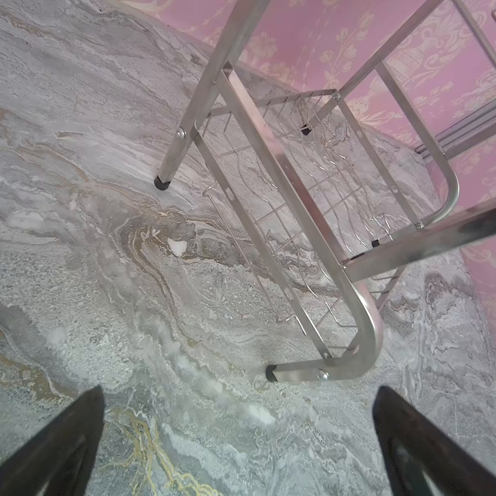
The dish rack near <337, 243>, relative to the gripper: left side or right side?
Confirmed: right.

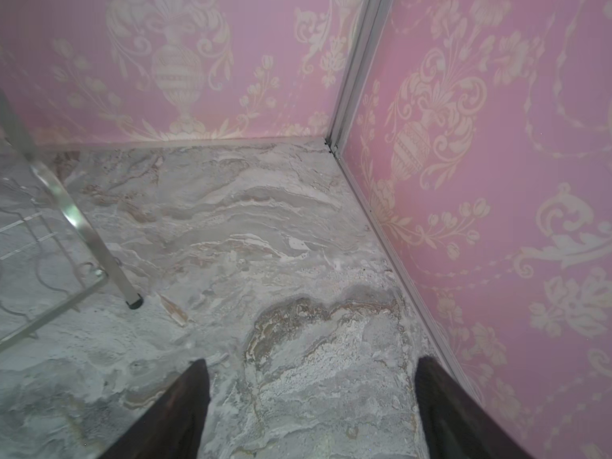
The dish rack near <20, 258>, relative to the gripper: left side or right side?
Confirmed: left.

